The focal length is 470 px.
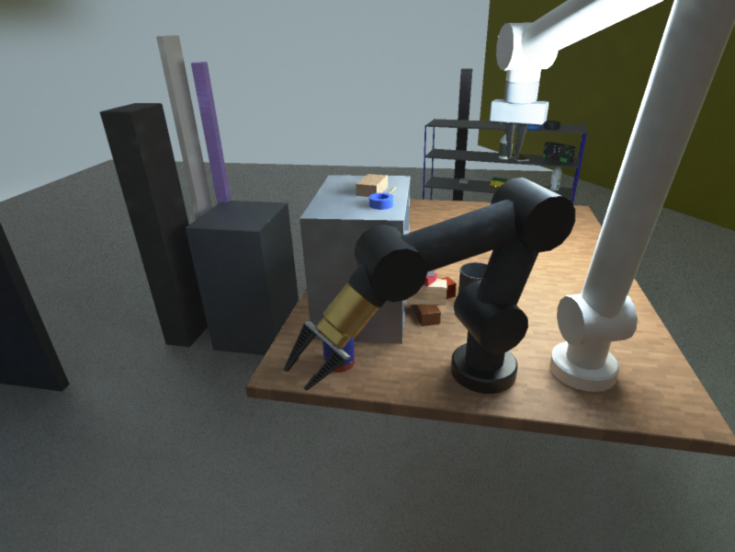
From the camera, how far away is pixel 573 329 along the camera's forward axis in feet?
2.815

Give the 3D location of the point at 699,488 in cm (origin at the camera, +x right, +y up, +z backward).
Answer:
(120.5, -76.8, -169.0)

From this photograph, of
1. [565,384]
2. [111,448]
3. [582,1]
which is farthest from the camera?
[111,448]

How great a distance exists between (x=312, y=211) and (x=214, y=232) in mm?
1321

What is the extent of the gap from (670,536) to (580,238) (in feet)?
3.370

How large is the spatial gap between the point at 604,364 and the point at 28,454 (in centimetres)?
217.4

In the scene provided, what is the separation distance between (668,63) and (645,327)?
0.649 metres

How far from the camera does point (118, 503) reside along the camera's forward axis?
1.696 m

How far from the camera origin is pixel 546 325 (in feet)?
3.549

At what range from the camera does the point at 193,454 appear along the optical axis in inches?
74.08

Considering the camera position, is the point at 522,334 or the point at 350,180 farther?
the point at 350,180

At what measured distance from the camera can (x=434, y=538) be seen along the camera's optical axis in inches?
61.05

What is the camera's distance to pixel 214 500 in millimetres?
1699

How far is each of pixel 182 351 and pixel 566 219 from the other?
2225 millimetres

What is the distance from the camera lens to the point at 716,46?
1.894ft

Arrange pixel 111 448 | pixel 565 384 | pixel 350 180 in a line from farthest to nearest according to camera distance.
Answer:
pixel 111 448
pixel 350 180
pixel 565 384

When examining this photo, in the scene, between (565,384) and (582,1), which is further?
(565,384)

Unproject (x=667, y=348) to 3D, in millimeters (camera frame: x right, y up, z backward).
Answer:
(641, -154, -995)

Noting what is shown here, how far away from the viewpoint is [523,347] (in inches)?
39.81

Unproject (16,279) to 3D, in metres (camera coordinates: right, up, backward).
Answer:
(-1.474, -0.014, -1.959)

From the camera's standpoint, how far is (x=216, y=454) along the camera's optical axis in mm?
1883

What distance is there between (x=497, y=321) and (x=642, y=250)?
0.256 metres
